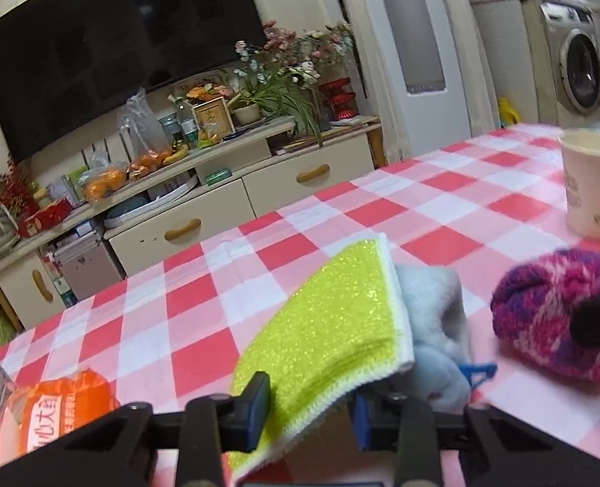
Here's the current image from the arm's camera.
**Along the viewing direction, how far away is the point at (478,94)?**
approximately 125.9 cm

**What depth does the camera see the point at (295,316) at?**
approximately 14.5 cm

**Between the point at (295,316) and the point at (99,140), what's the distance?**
approximately 148.7 cm

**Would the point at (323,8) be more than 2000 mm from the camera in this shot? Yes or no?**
no

